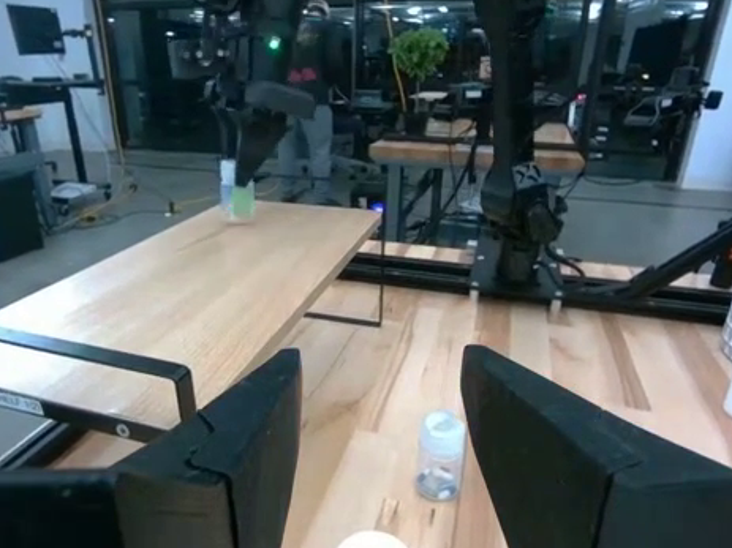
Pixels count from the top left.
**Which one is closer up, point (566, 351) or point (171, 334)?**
Of point (566, 351) and point (171, 334), the camera is closer to point (171, 334).

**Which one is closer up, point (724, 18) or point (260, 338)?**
Of point (724, 18) and point (260, 338), the camera is closer to point (260, 338).

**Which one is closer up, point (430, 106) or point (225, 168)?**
Of point (430, 106) and point (225, 168), the camera is closer to point (225, 168).

